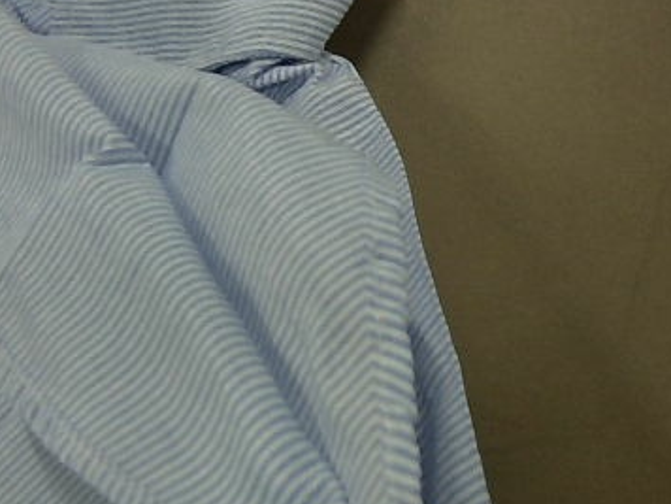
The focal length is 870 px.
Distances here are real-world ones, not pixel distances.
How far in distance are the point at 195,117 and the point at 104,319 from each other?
53 millimetres

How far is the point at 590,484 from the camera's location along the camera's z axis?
0.232 metres

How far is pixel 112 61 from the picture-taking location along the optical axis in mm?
235

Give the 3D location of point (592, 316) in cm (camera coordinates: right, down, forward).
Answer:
(7.2, 1.8, 24.0)

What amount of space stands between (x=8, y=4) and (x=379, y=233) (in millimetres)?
181

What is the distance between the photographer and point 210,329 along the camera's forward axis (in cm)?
18.3

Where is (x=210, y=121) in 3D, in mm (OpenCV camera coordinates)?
(-30, -31, 210)

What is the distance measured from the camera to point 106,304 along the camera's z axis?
201 mm

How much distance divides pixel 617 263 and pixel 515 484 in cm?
6.8

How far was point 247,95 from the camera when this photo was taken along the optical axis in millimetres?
212

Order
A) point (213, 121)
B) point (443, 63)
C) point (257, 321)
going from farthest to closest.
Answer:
point (443, 63), point (213, 121), point (257, 321)

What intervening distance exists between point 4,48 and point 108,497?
4.54 inches

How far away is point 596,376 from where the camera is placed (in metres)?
0.237

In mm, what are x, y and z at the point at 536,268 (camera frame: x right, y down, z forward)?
(57, 5, 247)

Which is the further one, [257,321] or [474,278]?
[474,278]

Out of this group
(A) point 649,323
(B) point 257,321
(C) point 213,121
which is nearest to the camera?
(B) point 257,321

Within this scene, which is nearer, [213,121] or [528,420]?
[213,121]

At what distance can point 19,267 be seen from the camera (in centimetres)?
21.5

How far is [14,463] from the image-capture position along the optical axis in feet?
0.761

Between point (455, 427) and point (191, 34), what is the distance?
140mm

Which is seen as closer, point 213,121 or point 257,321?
point 257,321

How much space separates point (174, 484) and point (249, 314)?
1.48 inches

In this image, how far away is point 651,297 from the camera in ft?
0.779
